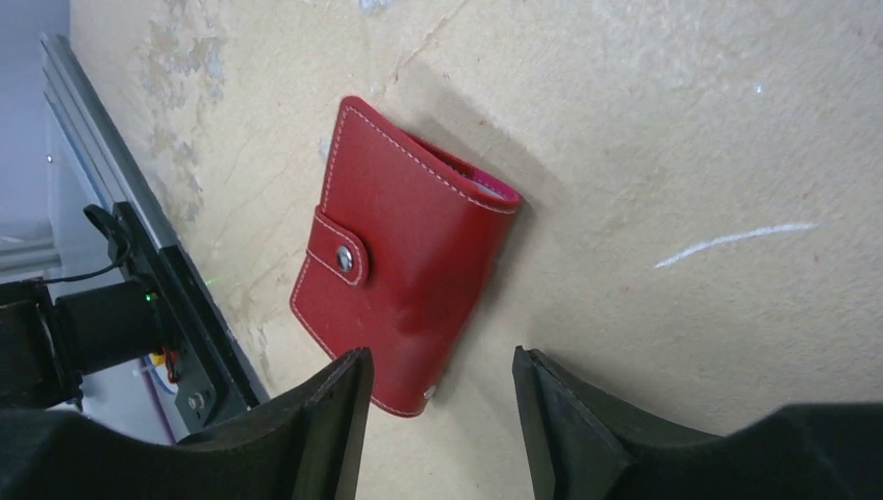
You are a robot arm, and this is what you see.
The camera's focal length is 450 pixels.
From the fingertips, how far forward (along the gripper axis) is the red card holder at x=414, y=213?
~2.7 centimeters
